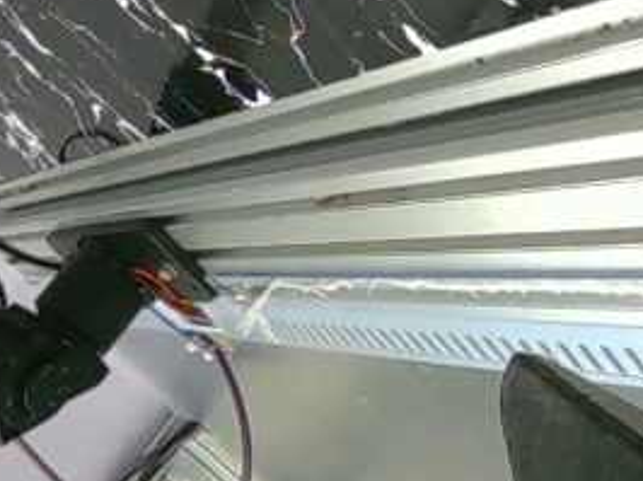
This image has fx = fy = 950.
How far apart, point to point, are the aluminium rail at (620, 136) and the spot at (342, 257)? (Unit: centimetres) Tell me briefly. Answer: I'd say 19.5 cm.
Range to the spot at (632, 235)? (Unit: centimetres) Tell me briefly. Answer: The depth is 32.3 cm.
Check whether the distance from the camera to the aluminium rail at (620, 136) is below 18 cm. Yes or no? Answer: no
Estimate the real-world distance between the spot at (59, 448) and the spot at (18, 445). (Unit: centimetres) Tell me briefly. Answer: I'd say 4.4 cm.
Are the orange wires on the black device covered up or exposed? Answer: The orange wires are exposed.
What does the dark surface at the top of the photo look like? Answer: It is a glossy black surface with white veins, like marble.
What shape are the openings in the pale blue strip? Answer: Narrow, slanted slots
